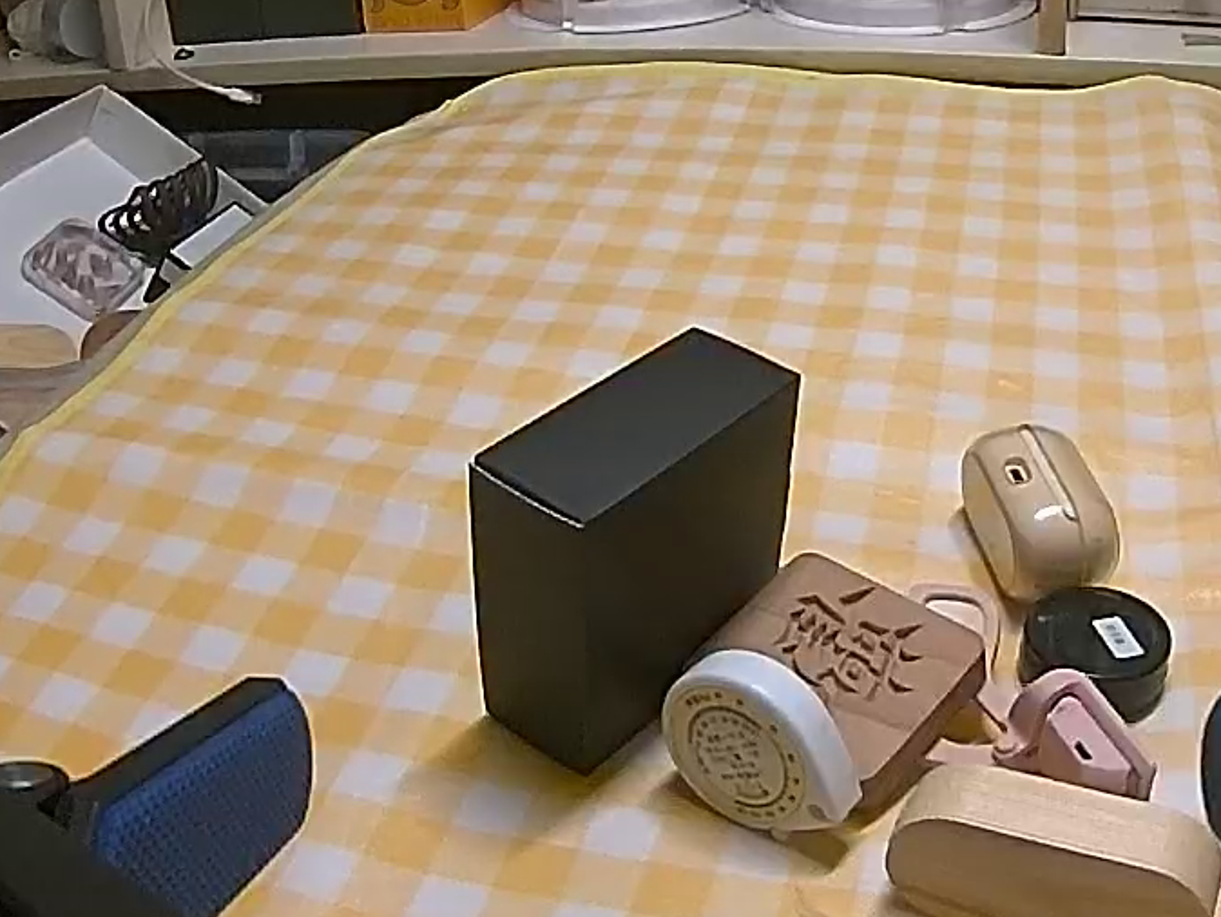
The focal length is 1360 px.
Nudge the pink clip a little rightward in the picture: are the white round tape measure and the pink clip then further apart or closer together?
further apart

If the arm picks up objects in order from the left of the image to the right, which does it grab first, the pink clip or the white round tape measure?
the white round tape measure

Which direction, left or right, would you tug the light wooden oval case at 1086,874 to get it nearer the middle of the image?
left

